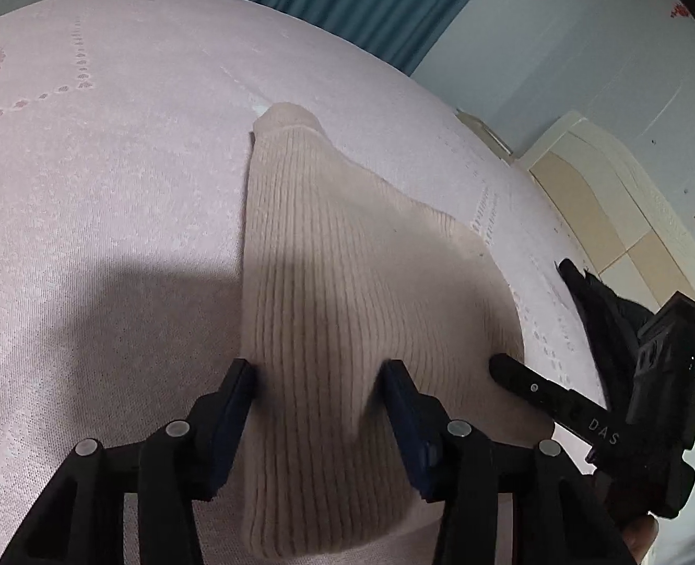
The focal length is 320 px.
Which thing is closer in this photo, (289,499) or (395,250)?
(289,499)

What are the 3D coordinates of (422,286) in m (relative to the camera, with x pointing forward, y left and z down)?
(0.175, -0.041, 0.002)

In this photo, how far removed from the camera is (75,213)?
13.1cm

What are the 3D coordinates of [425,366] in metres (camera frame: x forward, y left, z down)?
(0.140, -0.036, 0.038)

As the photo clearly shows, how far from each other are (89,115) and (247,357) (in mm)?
243

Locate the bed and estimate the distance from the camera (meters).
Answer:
[61,183], 0.132 meters

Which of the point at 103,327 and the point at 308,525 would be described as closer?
the point at 308,525

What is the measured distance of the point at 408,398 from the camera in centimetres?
8.9

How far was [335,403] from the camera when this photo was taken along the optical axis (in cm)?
10.5

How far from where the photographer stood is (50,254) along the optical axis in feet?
0.364

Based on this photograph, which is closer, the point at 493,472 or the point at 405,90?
the point at 493,472

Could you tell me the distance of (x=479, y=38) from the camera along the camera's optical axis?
1.549 meters

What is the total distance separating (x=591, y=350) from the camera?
549 mm

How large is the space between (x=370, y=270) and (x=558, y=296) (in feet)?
1.938

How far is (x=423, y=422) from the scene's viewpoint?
0.077 metres

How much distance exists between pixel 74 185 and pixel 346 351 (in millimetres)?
187

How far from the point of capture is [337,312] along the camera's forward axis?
4.90 inches

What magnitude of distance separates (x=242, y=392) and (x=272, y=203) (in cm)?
10.5
